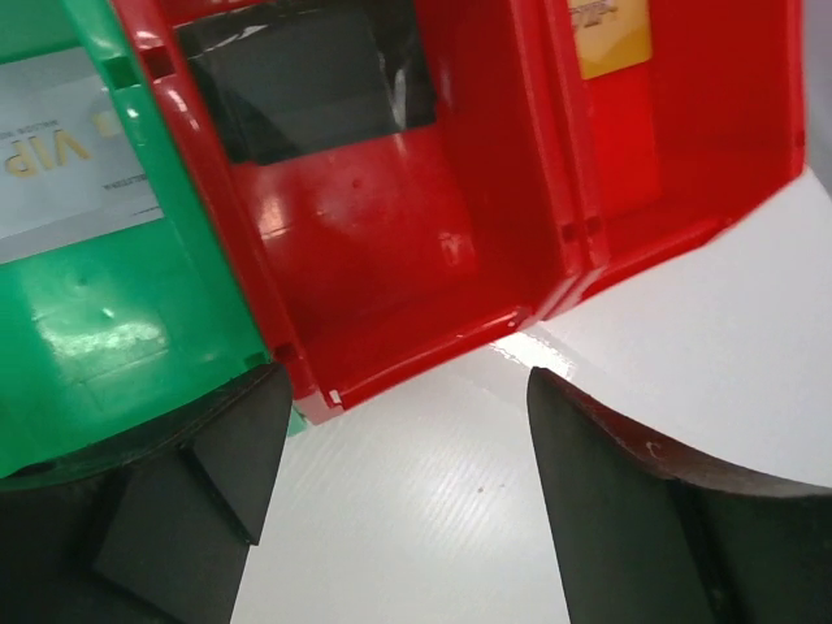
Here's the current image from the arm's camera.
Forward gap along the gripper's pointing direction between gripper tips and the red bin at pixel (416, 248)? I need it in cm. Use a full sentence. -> To be level with the red bin at pixel (416, 248), the gripper must still advance 10.0 centimeters.
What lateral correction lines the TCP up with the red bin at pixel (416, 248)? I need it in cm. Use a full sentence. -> The sideways correction needed to align the end effector with the red bin at pixel (416, 248) is 0.3 centimeters right.
